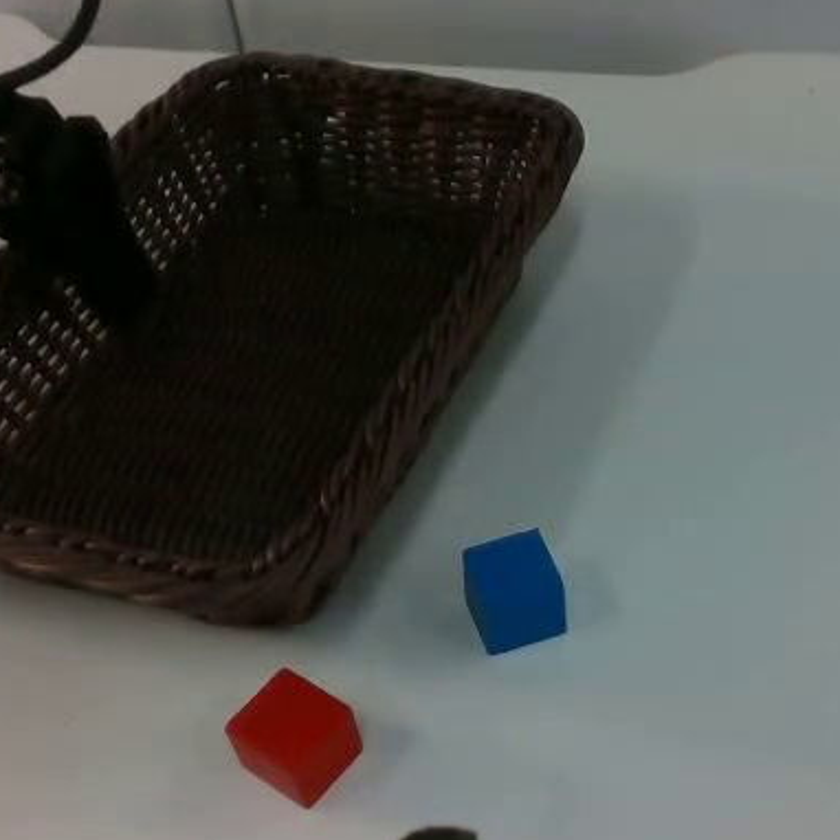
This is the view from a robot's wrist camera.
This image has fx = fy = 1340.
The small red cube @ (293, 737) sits 43.0 centimeters from the camera.
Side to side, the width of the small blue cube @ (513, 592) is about 3.7 centimeters.
